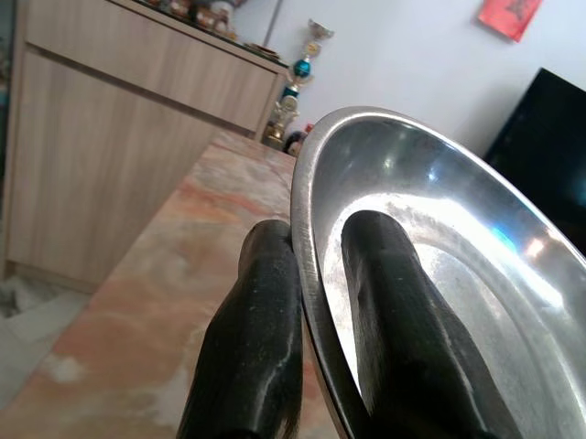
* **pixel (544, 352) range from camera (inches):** 7
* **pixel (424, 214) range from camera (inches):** 8
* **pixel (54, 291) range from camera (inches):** 44
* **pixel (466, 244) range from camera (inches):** 8
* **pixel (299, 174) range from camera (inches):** 4
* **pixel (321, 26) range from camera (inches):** 50
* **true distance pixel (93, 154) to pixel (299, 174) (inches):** 38
